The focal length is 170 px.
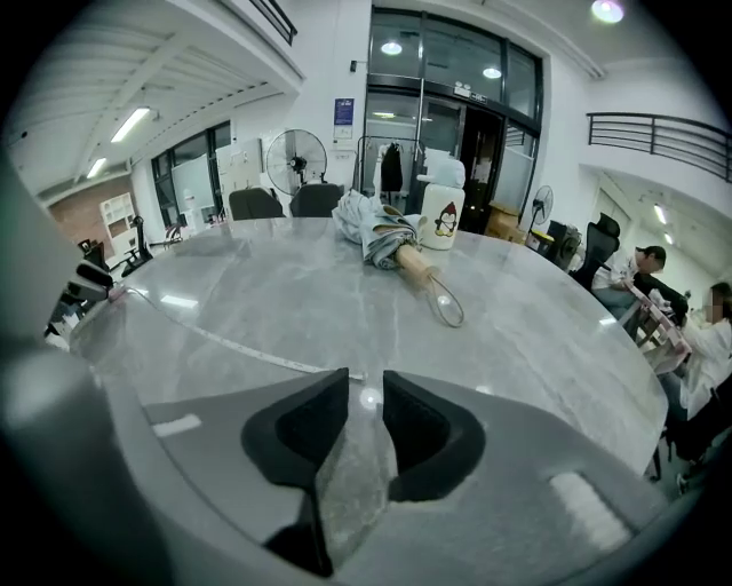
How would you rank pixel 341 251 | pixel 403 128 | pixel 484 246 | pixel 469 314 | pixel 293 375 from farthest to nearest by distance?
pixel 403 128 → pixel 484 246 → pixel 341 251 → pixel 469 314 → pixel 293 375

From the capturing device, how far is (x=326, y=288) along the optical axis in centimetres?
21.8

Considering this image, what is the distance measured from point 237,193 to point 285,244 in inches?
45.80

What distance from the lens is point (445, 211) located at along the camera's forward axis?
11.96 inches

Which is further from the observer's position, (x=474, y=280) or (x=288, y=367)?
(x=474, y=280)

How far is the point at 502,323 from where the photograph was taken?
0.17 metres

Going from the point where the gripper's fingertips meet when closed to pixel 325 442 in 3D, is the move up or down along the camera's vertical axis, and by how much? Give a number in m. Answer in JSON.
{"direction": "down", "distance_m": 0.027}

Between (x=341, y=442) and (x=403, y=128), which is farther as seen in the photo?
(x=403, y=128)

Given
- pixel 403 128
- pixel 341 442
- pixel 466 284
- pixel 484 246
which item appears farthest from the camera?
pixel 403 128

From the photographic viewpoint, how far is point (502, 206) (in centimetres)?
251.3

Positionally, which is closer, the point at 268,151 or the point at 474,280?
the point at 474,280

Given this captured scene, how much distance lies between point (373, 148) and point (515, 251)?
2918 mm

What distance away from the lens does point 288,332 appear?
156 mm

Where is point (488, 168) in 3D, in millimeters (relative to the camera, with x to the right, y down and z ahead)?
(2374, -2268, 2519)

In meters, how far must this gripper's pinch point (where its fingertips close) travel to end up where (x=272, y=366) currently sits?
0.07

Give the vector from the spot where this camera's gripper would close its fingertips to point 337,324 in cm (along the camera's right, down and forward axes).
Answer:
(-2.1, -1.5, 6.3)

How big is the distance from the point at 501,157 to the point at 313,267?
4069 millimetres

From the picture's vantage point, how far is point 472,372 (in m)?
0.12

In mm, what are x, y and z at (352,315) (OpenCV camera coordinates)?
(-14, 31, 181)

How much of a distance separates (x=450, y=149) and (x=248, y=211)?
3.27m

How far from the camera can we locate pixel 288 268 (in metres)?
0.26

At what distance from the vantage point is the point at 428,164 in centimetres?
255.4

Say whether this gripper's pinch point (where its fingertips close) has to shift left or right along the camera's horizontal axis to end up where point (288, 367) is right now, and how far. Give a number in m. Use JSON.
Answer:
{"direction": "left", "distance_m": 0.056}

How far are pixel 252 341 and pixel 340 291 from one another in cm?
11.5

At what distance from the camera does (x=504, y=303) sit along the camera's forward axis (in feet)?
0.67

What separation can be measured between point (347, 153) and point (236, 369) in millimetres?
3112

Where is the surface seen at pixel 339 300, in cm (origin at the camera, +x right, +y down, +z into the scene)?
(-3.2, 1.7, 20.0)
